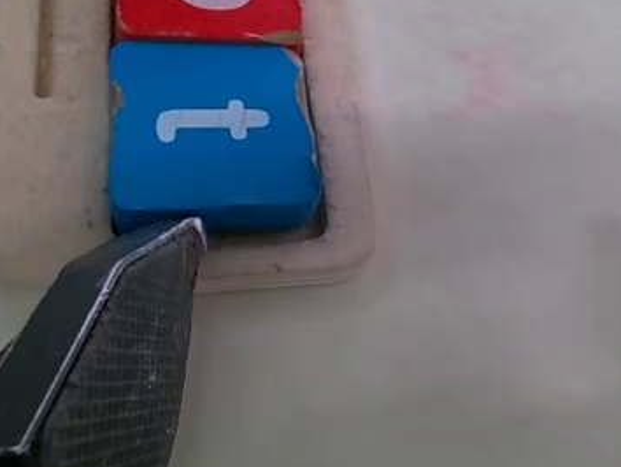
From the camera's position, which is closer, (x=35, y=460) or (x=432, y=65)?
(x=35, y=460)

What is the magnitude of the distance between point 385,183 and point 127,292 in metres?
0.058

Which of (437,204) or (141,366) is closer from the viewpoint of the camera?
(141,366)

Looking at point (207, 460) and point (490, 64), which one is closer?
point (207, 460)

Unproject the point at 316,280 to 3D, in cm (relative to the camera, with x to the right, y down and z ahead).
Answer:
(0.1, 0.7, 11.0)

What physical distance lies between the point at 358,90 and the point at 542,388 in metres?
0.062

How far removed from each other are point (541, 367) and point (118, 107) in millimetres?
79

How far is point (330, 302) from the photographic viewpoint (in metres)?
0.110

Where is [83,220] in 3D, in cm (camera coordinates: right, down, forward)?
(-3.2, -0.2, 10.4)

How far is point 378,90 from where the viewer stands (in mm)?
130

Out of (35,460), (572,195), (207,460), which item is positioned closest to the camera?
(35,460)

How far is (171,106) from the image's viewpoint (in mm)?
109

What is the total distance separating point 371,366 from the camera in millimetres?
107

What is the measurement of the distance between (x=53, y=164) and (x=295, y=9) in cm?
4.8

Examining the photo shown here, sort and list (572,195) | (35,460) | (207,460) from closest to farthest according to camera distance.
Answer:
(35,460) → (207,460) → (572,195)

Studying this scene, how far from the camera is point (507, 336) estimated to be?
0.113 m

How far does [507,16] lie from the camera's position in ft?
0.480

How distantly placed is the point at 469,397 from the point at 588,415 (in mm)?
20

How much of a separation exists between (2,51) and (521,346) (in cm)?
9.6

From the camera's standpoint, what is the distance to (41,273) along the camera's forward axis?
0.329ft

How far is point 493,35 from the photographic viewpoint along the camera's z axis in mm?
143

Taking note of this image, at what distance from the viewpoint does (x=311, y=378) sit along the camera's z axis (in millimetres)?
104

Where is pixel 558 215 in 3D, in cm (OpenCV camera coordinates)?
(4.6, -0.3, 12.5)
